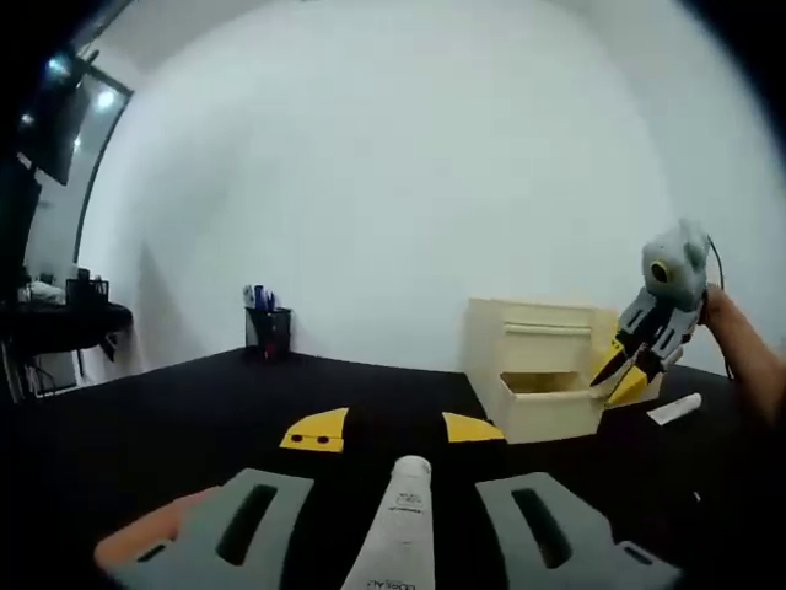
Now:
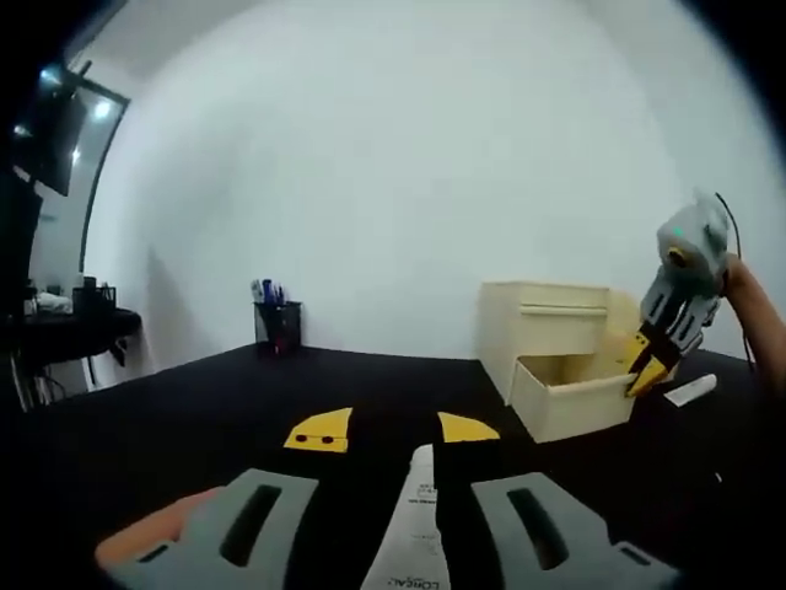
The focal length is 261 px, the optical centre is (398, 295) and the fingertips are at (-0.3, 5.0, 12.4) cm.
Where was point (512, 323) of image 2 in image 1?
[497, 340]
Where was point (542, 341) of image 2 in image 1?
[526, 358]
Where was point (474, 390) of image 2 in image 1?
[461, 401]
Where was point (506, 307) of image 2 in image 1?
[492, 324]
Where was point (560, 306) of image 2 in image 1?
[544, 325]
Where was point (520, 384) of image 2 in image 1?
[500, 399]
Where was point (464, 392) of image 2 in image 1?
[451, 403]
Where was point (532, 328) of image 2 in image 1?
[517, 345]
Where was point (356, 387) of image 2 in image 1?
[347, 393]
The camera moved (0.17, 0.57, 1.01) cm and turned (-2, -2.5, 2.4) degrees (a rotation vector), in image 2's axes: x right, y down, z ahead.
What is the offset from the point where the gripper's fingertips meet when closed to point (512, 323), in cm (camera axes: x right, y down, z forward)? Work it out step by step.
In image 1: (497, 340)
Lens distortion: small
Without the rotation = (497, 340) rotated by (2, 2.5, -2.4) degrees = (511, 327)
Parallax in y = 327 - 323 = 4 px, too small to triangulate
Depth: about 28.6 cm
Right of the camera: about 13.5 cm
Down from the camera: about 3.3 cm
From the fingertips = (right, down, depth) - fingertips = (13.5, 3.3, 28.6) - (-0.3, 5.0, 12.4) = (13.8, -1.7, 16.2) cm
Between the fingers? no
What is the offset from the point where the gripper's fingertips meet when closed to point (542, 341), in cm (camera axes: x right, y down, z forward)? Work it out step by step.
In image 1: (526, 358)
Lens distortion: too large to triangulate
Depth: about 26.9 cm
Right of the camera: about 16.9 cm
Down from the camera: about 5.3 cm
From the fingertips = (right, down, depth) - fingertips = (16.9, 5.3, 26.9) - (-0.3, 5.0, 12.4) = (17.2, 0.3, 14.5) cm
Between the fingers? no
